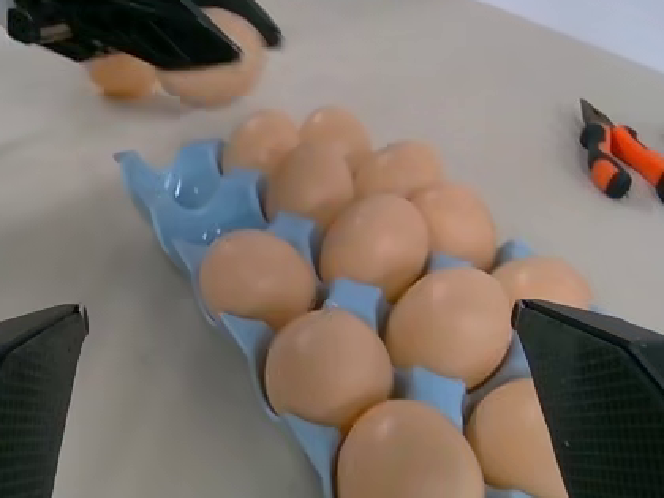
- Say which is nearer to the lens: the spot at (x=633, y=215) or the spot at (x=323, y=419).
- That's the spot at (x=323, y=419).
- Tell me the depth offset from the spot at (x=508, y=481) to the spot at (x=566, y=177). Give it in cm. A rough figure will do.
- The spot at (x=566, y=177) sits 25 cm further back.
- Estimate depth: the spot at (x=384, y=237). Give it in cm. A rough figure will do.
- It's 25 cm away.
- How far into the scene is the spot at (x=630, y=438), counting from the camera? Give it in cm. A rough figure will do.
- About 8 cm.
- Please tell me the depth of the spot at (x=217, y=486) as seen from the camera. Give it in cm. A rough figure will do.
- It's about 20 cm away.
- need distance the spot at (x=508, y=481) to the spot at (x=566, y=177)
Give it in cm. A rough figure will do.
- That's roughly 29 cm.
- How far from the spot at (x=384, y=237) is the spot at (x=217, y=486)? Give it in cm. A rough figure will do.
- Just about 11 cm.
